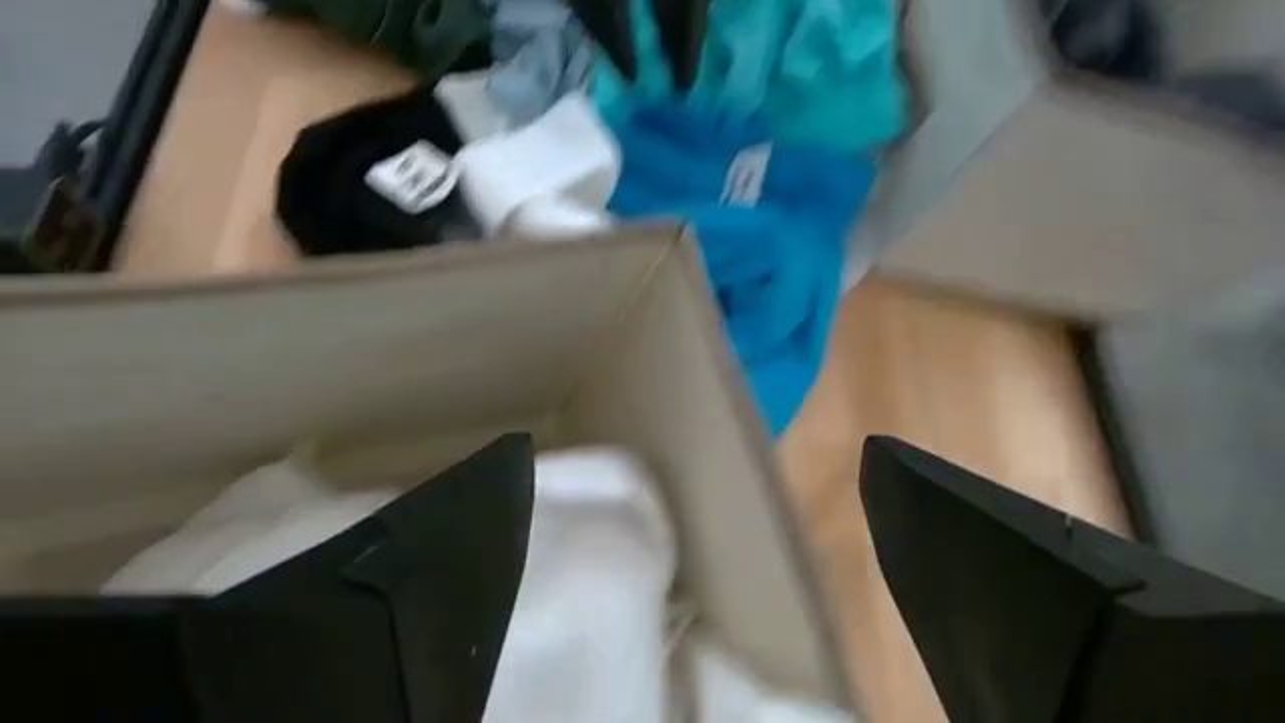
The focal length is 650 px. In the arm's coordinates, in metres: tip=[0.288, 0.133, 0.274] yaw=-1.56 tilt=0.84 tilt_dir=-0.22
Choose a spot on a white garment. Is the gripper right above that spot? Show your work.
White garment: at (583, 673)
Going straight down, the gripper lands at: (574, 575)
Gap right in the picture ≈ 0.008 m
Gap up in the picture ≈ -0.030 m
Picture right, in the arm's axes = (cos(yaw), sin(yaw)) = (cos(-1.56), sin(-1.56)) = (0.011, -1.000)
Picture up, in the arm's axes = (-sin(yaw), cos(yaw)) = (1.000, 0.011)
Move = gap right * picture right + gap up * picture up = 0.008 * (0.011, -1.000) + (-0.030) * (1.000, 0.011) = (-0.030, -0.008) m
Target = tip + move = (0.288, 0.133) + (-0.030, -0.008) = (0.258, 0.125) m
Length of the move = sqrt((-0.030)^2 + (-0.008)^2) = 0.031 m
Lined up (within 0.02 m)? 0.031 >= 0.02, so no
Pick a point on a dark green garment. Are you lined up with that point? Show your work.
Dark green garment: at (426, 31)
Going straight down, the gripper lands at: (574, 575)
Gap right in the picture ≈ -0.100 m
Gap up in the picture ≈ 0.347 m
Picture right, in the arm's axes = (cos(yaw), sin(yaw)) = (cos(-1.56), sin(-1.56)) = (0.011, -1.000)
Picture up, in the arm's axes = (-sin(yaw), cos(yaw)) = (1.000, 0.011)
Move = gap right * picture right + gap up * picture up = -0.100 * (0.011, -1.000) + 0.347 * (1.000, 0.011) = (0.346, 0.104) m
Target = tip + move = (0.288, 0.133) + (0.346, 0.104) = (0.634, 0.237) m
Length of the move = sqrt(0.346^2 + 0.104^2) = 0.361 m
Lined up (within 0.02 m)? 0.361 >= 0.02, so no
